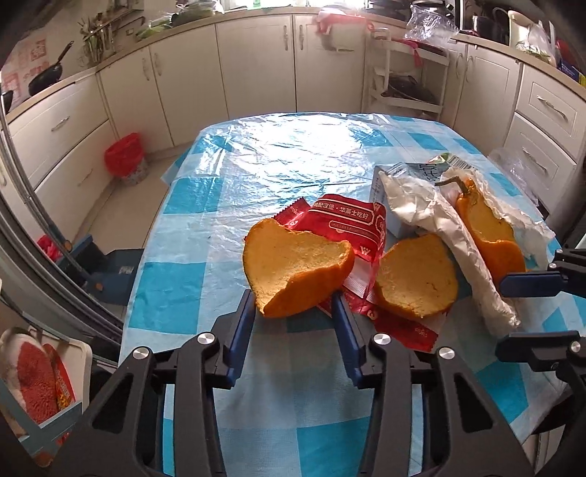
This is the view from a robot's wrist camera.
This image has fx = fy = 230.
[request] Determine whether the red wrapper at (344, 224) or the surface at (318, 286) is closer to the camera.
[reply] Closer: the surface at (318, 286)
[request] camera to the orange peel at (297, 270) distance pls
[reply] About 113 mm.
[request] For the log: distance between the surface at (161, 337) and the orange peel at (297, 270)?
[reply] I'd say 97 mm.
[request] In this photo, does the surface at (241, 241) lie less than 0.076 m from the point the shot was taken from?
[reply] No.
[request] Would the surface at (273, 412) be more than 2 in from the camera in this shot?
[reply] Yes.
